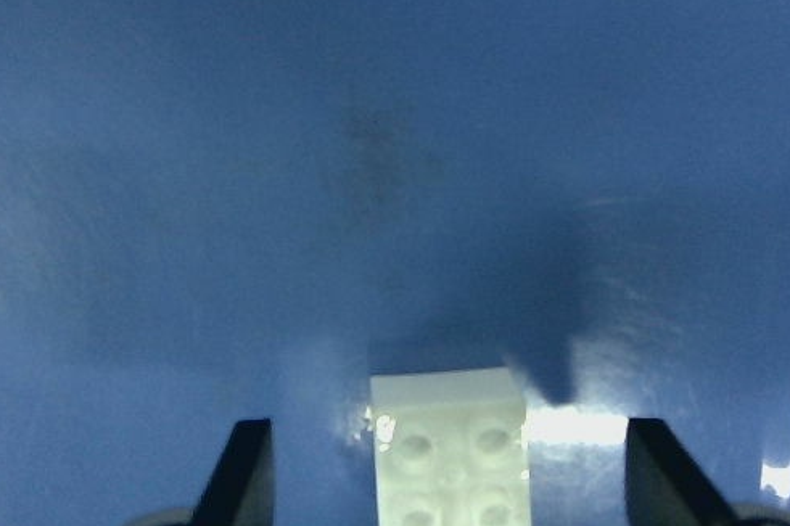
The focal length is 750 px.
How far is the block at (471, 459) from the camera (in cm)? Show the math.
Actual size ≈ 3.2 cm
Opposite edges: (376, 466), (527, 456)
Apparent size = √((527 - 376)² + (466 - 456)²) = 151 px
Distance from the camera = focal length · actual size / apparent size = 750 · 3.2 / 151 = 15.9 cm
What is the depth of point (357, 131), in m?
0.167
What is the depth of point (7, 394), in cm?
16.9
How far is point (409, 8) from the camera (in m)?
0.165
